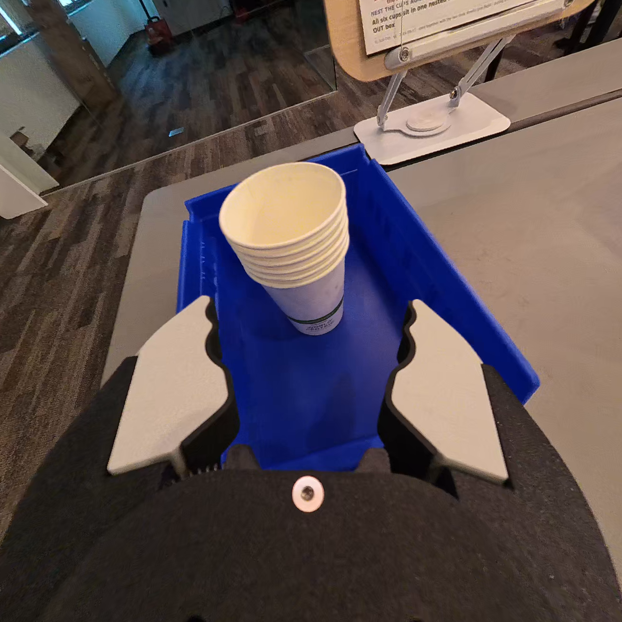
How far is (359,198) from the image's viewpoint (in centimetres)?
32.7

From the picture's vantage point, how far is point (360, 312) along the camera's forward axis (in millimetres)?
294

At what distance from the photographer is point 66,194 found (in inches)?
94.50

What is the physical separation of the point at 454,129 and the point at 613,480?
49.6 cm

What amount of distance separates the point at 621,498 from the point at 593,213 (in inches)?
11.70

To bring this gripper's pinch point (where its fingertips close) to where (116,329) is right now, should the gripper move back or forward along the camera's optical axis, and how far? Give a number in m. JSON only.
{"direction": "forward", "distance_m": 0.210}

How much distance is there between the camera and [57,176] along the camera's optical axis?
8.721 ft

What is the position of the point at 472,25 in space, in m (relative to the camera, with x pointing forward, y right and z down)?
(0.303, 0.188, -0.332)

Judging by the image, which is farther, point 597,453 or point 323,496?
point 597,453

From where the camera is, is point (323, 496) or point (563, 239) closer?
point (323, 496)

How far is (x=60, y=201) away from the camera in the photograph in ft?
7.664

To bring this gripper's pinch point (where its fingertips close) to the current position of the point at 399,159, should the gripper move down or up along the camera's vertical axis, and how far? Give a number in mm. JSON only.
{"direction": "up", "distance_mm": 239}

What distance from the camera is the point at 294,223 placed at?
0.696 ft

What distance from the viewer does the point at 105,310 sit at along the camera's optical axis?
1449mm

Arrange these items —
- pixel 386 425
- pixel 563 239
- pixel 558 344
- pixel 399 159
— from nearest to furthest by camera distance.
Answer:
pixel 386 425 → pixel 558 344 → pixel 563 239 → pixel 399 159

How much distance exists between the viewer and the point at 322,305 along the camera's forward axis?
0.236 m

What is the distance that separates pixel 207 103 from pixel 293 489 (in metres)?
3.836

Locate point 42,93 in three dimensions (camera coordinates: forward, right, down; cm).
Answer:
(318.0, -327.5, -264.7)

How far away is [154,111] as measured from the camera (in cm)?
313.8

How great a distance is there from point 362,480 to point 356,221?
35.0 cm

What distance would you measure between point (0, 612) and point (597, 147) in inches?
23.86

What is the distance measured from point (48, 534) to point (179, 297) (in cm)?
19.2

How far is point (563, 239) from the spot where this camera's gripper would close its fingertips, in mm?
332

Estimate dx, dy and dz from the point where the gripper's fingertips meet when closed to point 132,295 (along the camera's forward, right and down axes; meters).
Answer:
(0.239, -0.261, -0.015)

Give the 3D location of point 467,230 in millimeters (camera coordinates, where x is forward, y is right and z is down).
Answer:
(329, 197, -101)

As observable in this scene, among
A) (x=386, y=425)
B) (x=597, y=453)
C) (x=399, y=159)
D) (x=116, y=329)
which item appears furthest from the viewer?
(x=399, y=159)

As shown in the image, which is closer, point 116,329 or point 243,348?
point 243,348
